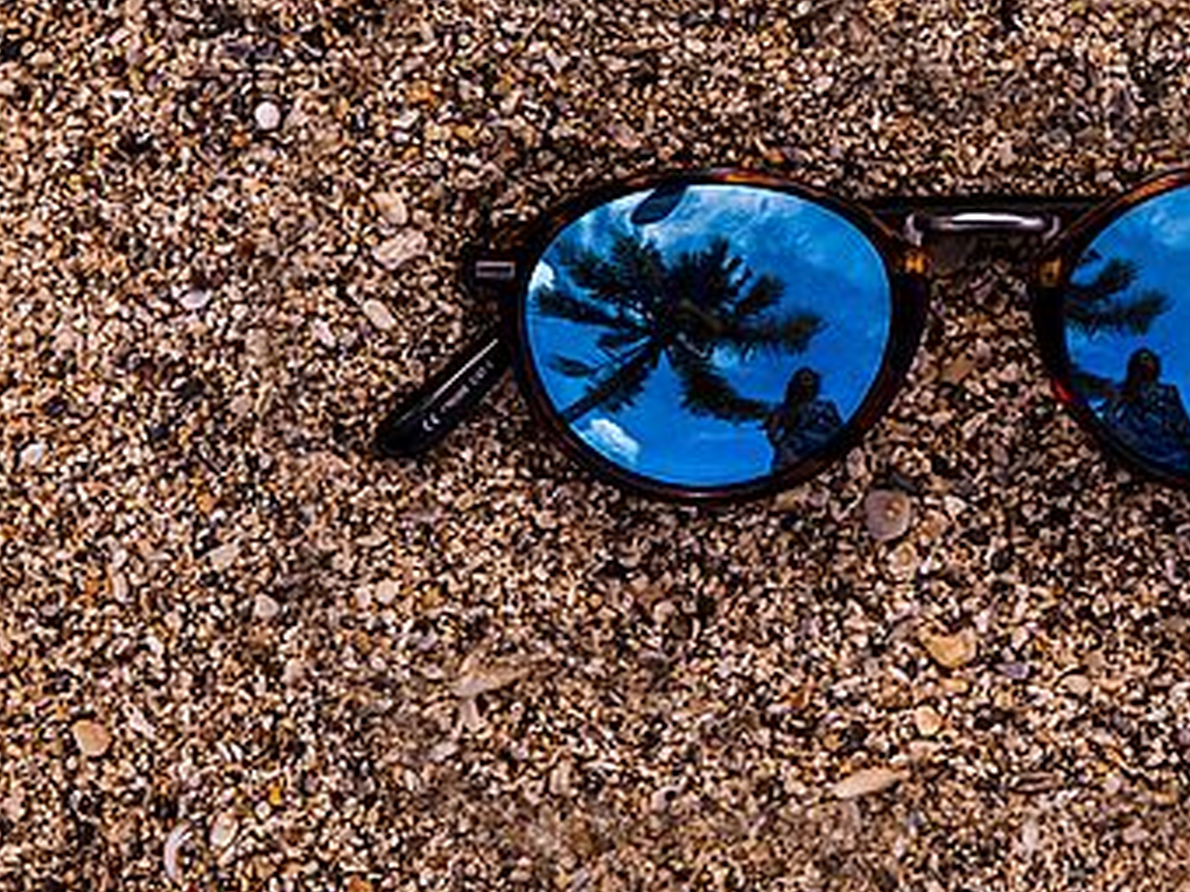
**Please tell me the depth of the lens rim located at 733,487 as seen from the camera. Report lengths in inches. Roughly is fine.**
11 in.

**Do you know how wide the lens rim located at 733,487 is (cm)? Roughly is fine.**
I'd say 6 cm.

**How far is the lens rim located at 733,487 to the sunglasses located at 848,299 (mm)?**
They're about 31 mm apart.

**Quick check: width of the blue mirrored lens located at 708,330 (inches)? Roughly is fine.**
Around 2 in, I'd say.

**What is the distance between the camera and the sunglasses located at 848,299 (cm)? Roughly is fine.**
27 cm.

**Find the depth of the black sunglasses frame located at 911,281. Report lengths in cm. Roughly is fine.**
27 cm, roughly.

